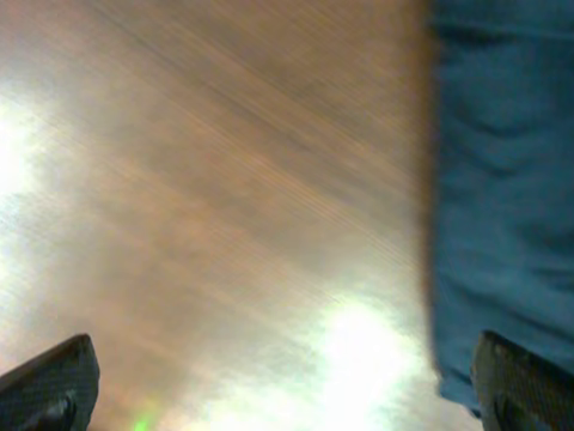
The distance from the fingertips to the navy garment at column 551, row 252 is 20.0 centimetres.
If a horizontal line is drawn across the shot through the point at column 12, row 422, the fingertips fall above it.
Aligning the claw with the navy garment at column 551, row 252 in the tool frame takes 15.3 centimetres right and 4.4 centimetres down.
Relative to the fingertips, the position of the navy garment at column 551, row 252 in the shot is higher.
